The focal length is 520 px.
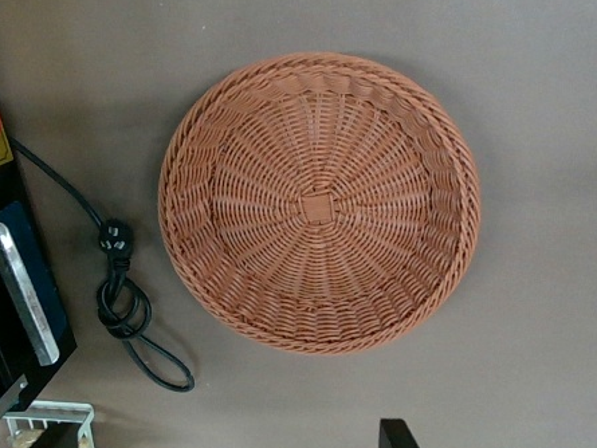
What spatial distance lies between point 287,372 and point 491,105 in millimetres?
366

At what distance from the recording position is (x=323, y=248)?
1.730ft

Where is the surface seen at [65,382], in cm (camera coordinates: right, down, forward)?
(-29.2, 19.9, 64.5)

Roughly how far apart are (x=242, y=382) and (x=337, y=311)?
0.17 metres

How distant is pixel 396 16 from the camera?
1.502 ft

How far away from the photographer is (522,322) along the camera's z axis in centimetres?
55.9

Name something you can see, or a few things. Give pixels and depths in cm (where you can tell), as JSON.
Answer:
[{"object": "basket", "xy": [321, 199], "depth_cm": 50.9}, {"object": "coiled black cable", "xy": [126, 311]}]

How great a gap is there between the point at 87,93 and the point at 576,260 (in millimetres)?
515

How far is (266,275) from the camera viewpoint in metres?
0.54

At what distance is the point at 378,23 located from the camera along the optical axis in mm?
461

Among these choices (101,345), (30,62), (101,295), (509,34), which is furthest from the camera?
(101,345)

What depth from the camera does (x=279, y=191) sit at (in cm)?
51.1

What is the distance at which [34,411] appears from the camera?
65.3cm

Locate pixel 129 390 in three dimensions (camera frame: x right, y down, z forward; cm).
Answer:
(-21.0, 20.8, 64.1)

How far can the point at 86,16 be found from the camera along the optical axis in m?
0.48

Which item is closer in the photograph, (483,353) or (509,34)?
(509,34)

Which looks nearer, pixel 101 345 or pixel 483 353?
pixel 483 353

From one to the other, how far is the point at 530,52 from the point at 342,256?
0.831 ft
